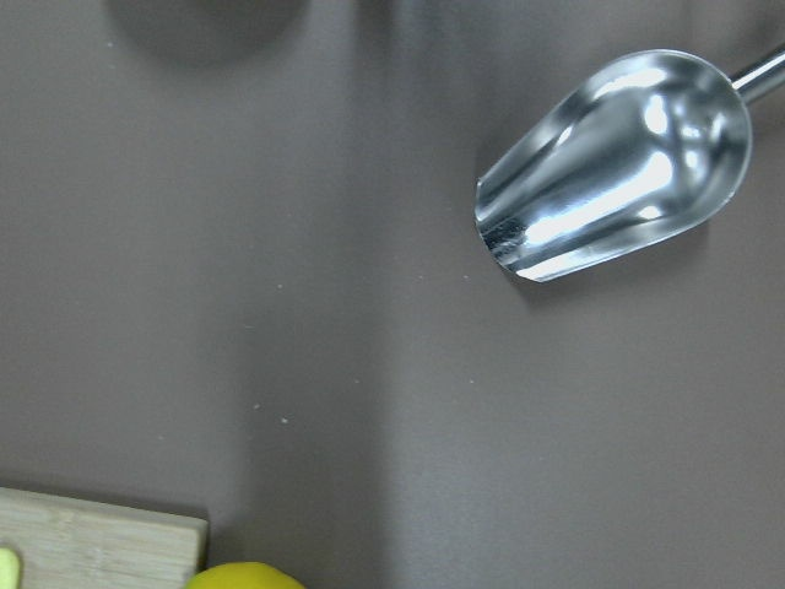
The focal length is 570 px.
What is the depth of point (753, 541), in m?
0.332
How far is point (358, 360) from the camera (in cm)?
34.9
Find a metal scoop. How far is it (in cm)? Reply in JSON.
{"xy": [639, 156], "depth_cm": 31.4}
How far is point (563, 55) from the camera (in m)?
0.342
